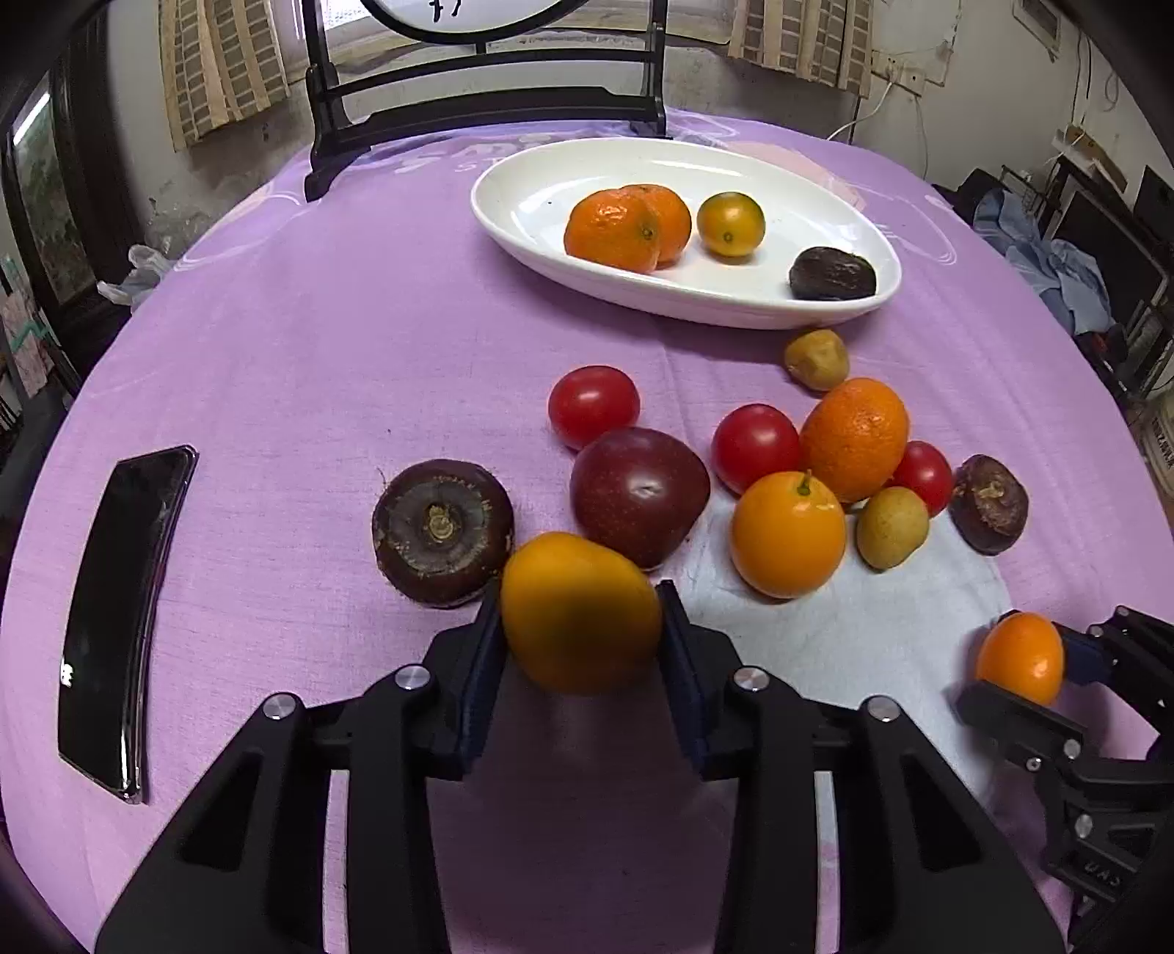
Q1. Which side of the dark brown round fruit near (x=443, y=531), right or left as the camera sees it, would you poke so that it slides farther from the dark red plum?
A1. right

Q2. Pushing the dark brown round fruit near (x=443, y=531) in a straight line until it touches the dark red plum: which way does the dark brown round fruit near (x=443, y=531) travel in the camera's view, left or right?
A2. right

